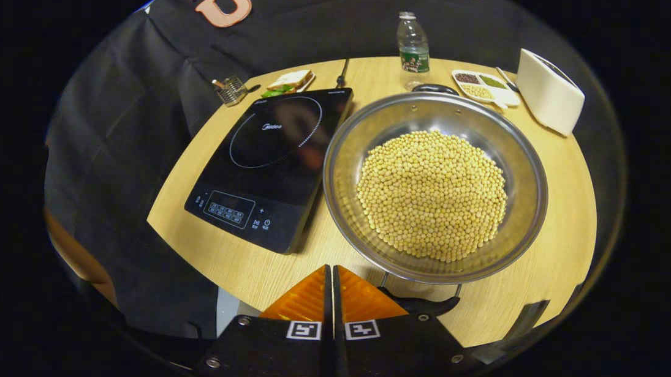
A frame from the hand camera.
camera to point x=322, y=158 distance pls ~0.248m
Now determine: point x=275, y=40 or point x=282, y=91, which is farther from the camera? point x=275, y=40
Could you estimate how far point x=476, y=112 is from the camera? ~0.187m
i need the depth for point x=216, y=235 ~0.281m
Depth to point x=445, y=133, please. ~0.242m
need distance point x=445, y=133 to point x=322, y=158 ~0.183m
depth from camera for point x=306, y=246 ~0.242m
